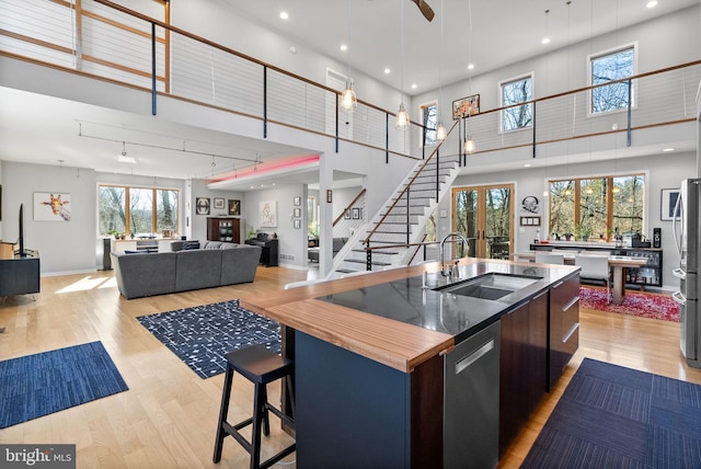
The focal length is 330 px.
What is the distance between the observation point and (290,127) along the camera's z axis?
5.78 metres

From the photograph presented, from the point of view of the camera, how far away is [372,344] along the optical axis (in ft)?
3.89

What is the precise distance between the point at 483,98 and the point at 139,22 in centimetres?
822

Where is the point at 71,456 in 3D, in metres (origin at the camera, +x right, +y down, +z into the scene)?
(-1.67, 1.33, 1.99)

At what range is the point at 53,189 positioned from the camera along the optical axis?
8.34 metres

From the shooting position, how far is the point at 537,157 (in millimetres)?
6906

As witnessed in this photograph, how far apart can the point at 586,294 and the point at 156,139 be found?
325 inches

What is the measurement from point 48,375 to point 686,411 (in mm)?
5231

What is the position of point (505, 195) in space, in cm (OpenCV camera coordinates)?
(406, -102, 866)

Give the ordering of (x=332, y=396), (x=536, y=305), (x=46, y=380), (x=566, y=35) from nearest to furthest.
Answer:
(x=332, y=396)
(x=536, y=305)
(x=46, y=380)
(x=566, y=35)

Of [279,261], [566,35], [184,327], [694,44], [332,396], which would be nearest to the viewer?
[332,396]

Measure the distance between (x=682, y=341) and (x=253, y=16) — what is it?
874cm

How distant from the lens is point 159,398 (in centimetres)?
262

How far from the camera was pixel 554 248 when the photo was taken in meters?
7.48

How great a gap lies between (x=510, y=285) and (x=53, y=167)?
10.6 meters

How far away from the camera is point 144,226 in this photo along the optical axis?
10.6 metres

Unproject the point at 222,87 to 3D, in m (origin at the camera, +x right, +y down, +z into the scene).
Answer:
(-2.60, -3.01, 6.75)

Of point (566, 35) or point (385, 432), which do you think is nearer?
point (385, 432)

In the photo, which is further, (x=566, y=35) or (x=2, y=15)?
(x=566, y=35)

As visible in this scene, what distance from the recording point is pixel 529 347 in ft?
6.95

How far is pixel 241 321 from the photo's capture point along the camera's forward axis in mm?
4605

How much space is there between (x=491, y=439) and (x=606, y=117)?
8104mm
